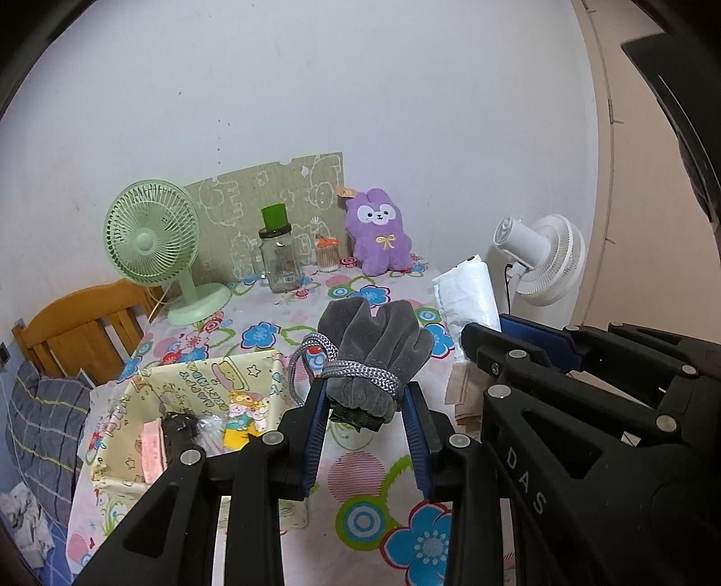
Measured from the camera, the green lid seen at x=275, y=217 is 52 centimetres away.
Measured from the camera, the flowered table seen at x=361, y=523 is 20 centimetres away.
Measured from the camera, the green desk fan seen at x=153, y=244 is 38 centimetres away.
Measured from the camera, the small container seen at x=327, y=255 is 64 centimetres away.
